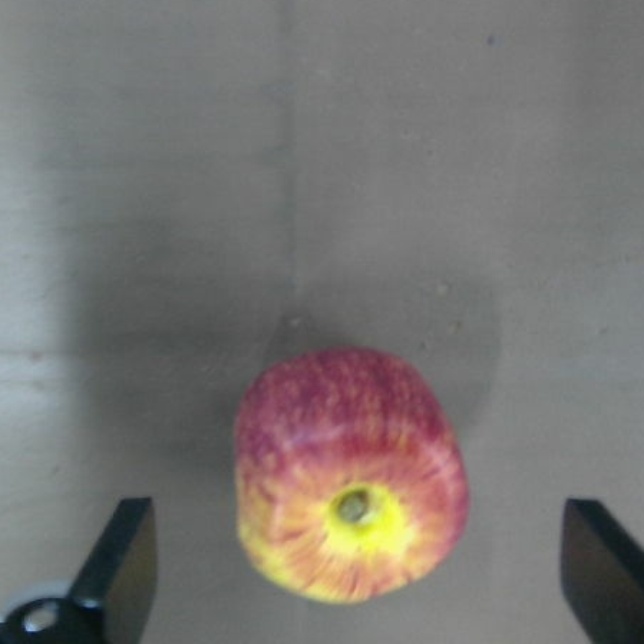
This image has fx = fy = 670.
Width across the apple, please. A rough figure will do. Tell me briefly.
Something like 61 mm.

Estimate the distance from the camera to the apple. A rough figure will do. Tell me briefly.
174 mm from the camera.

